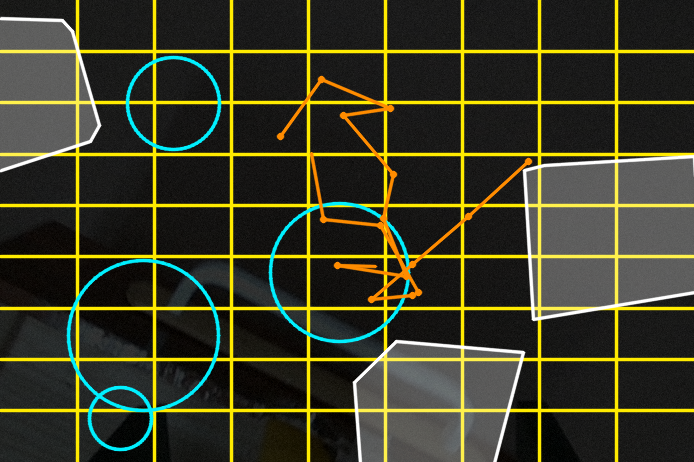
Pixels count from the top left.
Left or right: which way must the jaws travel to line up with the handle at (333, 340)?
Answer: Left
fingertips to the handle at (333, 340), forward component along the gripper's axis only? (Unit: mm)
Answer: 126 mm
